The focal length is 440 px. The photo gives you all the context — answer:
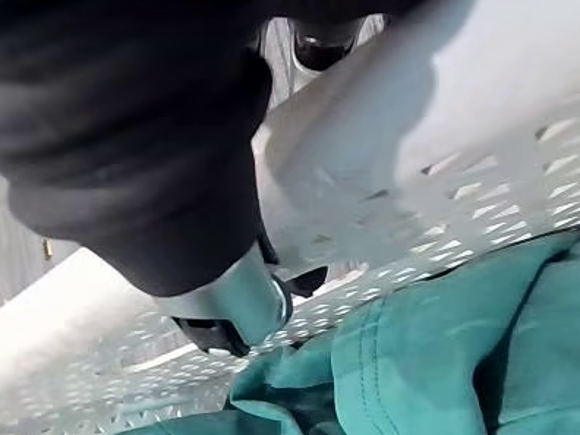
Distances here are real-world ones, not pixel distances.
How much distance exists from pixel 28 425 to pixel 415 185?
0.190 meters

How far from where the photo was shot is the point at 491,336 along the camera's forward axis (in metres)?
0.139

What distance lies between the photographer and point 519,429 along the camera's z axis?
4.94 inches

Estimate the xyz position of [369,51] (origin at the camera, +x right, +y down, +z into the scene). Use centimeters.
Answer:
(1.2, -2.5, 7.3)

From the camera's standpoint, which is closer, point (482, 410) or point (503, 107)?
point (503, 107)

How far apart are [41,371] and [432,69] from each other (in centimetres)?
12.3

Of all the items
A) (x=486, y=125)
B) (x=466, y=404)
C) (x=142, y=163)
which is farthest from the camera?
(x=466, y=404)

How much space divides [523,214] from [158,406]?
0.177 m

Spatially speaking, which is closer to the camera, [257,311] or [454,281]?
[257,311]

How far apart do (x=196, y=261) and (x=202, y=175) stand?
1.8 cm

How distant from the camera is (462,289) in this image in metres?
0.144

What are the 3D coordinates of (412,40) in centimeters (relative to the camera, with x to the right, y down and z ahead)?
(1.8, -2.6, 7.0)

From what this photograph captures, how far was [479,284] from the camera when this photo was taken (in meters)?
0.143

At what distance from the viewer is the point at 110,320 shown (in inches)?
3.96

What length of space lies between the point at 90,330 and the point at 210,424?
10.1 centimetres

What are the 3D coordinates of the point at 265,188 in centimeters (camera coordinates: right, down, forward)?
(-0.4, -0.5, 8.2)

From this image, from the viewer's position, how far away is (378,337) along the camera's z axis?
0.483ft

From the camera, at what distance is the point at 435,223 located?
10.9cm

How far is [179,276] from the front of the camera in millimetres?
71

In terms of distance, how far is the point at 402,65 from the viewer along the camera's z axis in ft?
0.231

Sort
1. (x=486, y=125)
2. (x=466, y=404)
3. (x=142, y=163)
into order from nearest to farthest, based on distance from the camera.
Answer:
1. (x=142, y=163)
2. (x=486, y=125)
3. (x=466, y=404)

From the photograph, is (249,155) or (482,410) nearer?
(249,155)

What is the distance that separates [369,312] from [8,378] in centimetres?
11.5
